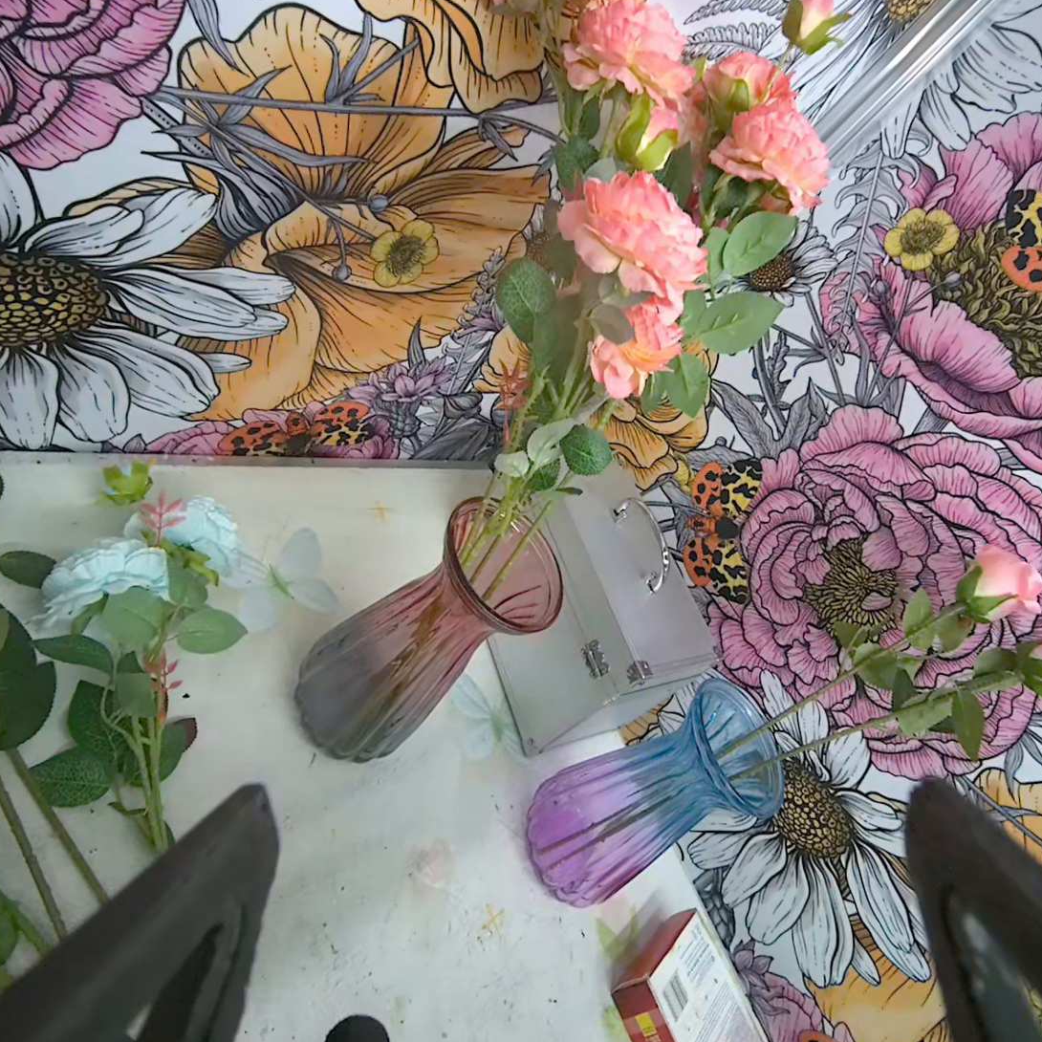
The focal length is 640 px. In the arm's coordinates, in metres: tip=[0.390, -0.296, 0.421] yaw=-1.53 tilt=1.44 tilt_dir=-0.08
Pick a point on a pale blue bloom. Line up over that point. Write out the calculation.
Pale blue bloom: pixel (94, 575)
Spot straight below the gripper: below the picture
Offset right in the picture ≈ -0.093 m
Offset up in the picture ≈ 0.238 m
Picture right, in the arm's axes = (cos(yaw), sin(yaw)) = (cos(-1.53), sin(-1.53)) = (0.041, -0.999)
Picture up, in the arm's axes = (-sin(yaw), cos(yaw)) = (0.999, 0.041)
Move = offset right × picture right + offset up × picture up = -0.093 × (0.041, -0.999) + 0.238 × (0.999, 0.041) = (0.234, 0.103) m
Goal = tip + move = (0.390, -0.296) + (0.234, 0.103) = (0.624, -0.193) m
Length of the move = √(0.234² + 0.103²) = 0.256 m
Lined up before the move (within 0.02 m)? 0.256 ≥ 0.02, so no
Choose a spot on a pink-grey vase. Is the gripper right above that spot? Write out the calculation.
Pink-grey vase: pixel (380, 670)
Spot straight below the gripper: below the picture
Offset right in the picture ≈ 0.088 m
Offset up in the picture ≈ 0.238 m
Picture right, in the arm's axes = (cos(yaw), sin(yaw)) = (cos(-1.53), sin(-1.53)) = (0.041, -0.999)
Picture up, in the arm's axes = (-sin(yaw), cos(yaw)) = (0.999, 0.041)
Move = offset right × picture right + offset up × picture up = 0.088 × (0.041, -0.999) + 0.238 × (0.999, 0.041) = (0.241, -0.078) m
Goal = tip + move = (0.390, -0.296) + (0.241, -0.078) = (0.631, -0.374) m
Length of the move = √(0.241² + (-0.078)²) = 0.253 m
Lined up (within 0.02 m)? 0.253 ≥ 0.02, so no
